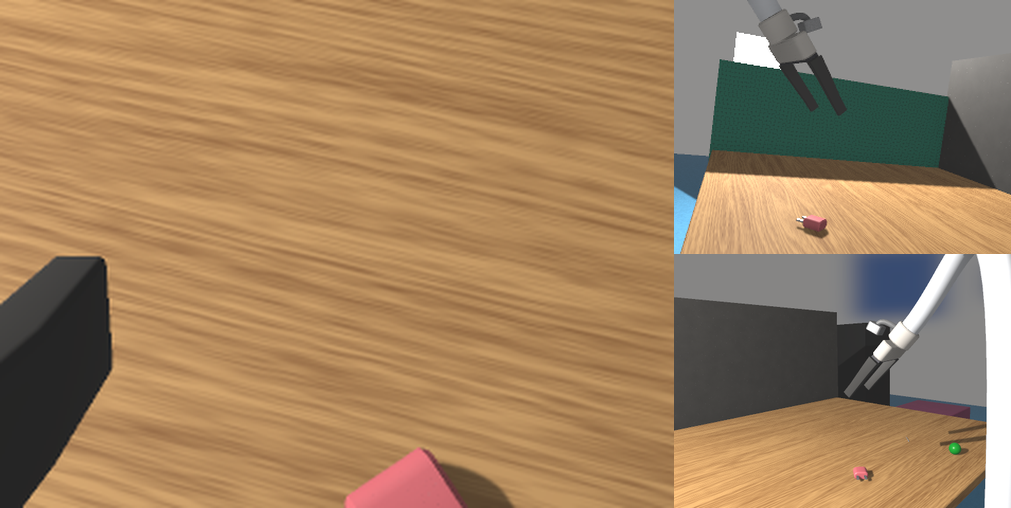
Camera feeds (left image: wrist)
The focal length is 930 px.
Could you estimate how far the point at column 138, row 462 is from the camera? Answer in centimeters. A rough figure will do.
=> The point at column 138, row 462 lies at roughly 40 centimeters from the camera.
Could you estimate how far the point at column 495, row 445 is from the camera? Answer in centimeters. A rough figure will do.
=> The point at column 495, row 445 lies at roughly 40 centimeters from the camera.
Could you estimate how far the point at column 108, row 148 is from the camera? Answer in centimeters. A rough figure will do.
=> The point at column 108, row 148 lies at roughly 46 centimeters from the camera.
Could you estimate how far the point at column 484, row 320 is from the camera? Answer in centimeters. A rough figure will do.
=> The point at column 484, row 320 lies at roughly 42 centimeters from the camera.
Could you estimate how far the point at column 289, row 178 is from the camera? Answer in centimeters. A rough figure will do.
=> The point at column 289, row 178 lies at roughly 45 centimeters from the camera.
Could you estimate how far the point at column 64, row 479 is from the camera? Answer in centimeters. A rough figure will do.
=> The point at column 64, row 479 lies at roughly 40 centimeters from the camera.
